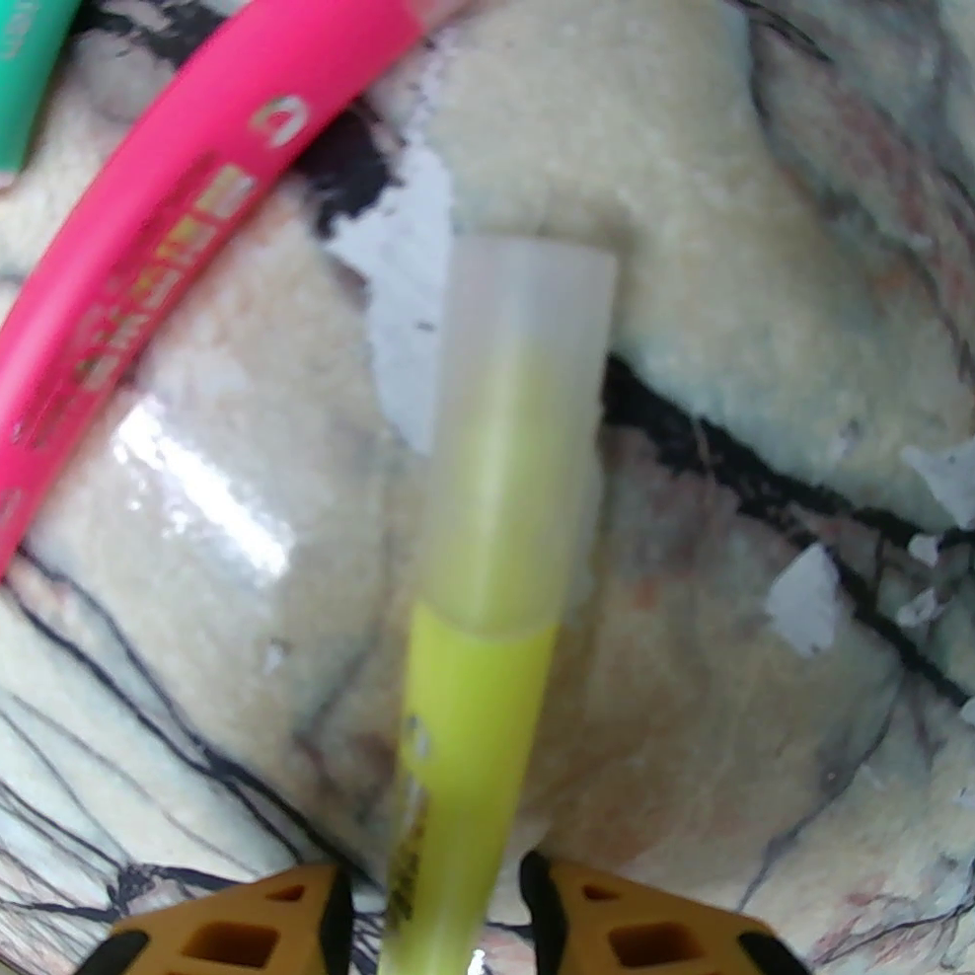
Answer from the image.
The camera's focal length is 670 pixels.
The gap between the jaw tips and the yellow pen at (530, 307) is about 3.0in.
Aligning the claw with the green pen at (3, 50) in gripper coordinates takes 2.0in to the left and 4.3in up.
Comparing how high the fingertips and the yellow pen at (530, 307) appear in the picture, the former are lower.
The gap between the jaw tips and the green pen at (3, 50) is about 4.8in.
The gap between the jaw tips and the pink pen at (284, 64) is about 3.9in.
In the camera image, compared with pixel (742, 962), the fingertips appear higher.
